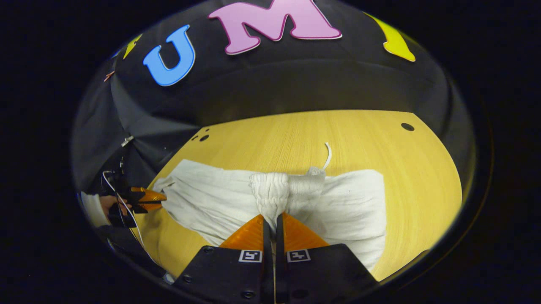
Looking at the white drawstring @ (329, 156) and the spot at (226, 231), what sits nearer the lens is the spot at (226, 231).
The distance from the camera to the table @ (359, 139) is 303 mm.
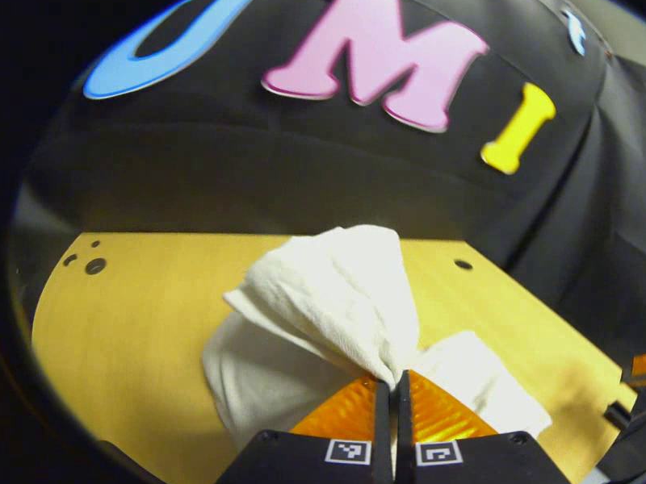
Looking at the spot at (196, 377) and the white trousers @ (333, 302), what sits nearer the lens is the white trousers @ (333, 302).
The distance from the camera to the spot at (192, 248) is 449 mm.
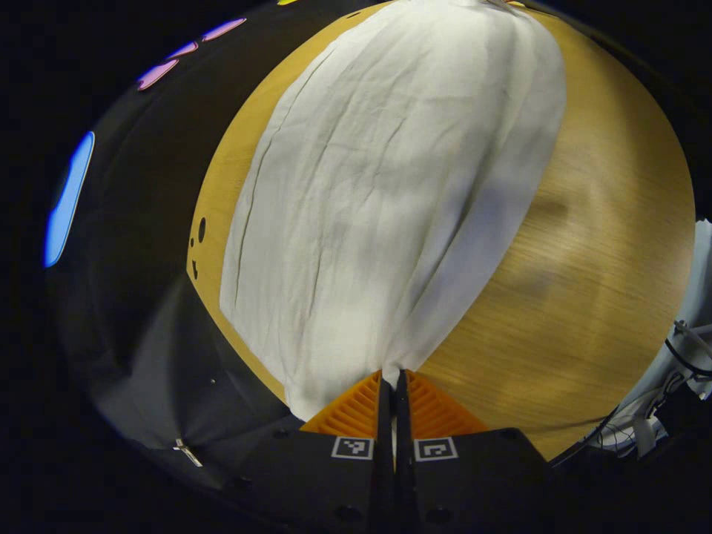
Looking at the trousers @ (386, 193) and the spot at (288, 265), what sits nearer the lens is the trousers @ (386, 193).
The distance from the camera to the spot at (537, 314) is 94 mm.
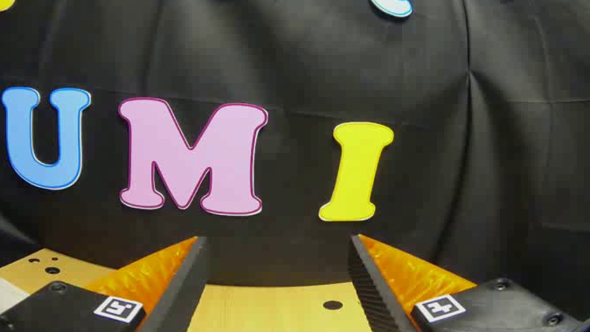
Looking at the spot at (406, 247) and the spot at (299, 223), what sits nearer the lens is the spot at (299, 223).
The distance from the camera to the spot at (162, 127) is 600 mm.
